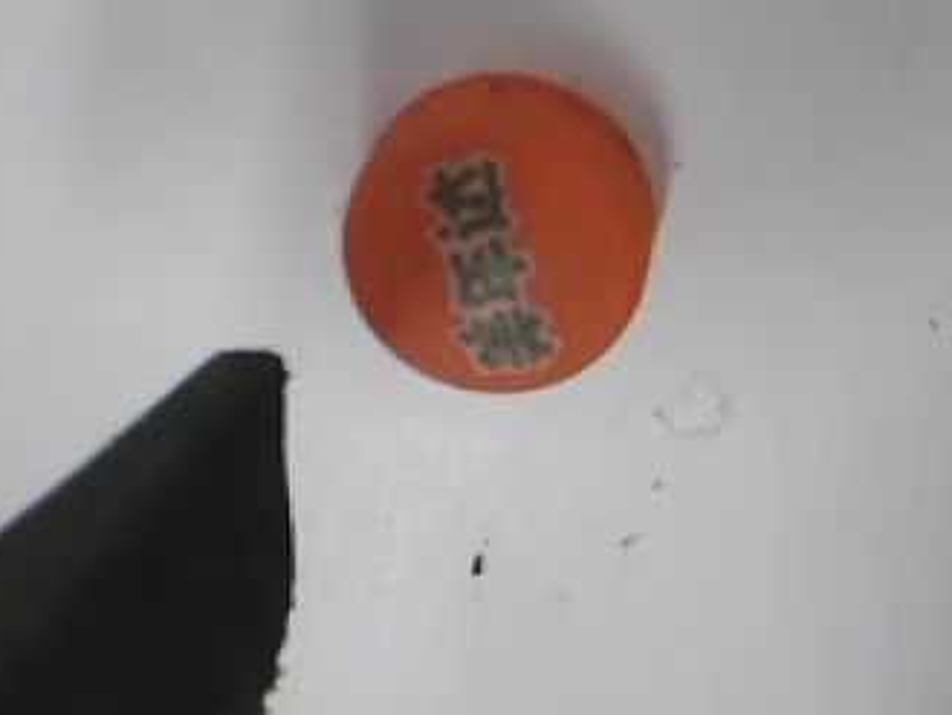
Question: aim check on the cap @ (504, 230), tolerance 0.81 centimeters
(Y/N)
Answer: N.

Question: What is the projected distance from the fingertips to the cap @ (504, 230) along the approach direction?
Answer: Approx. 14 millimeters.

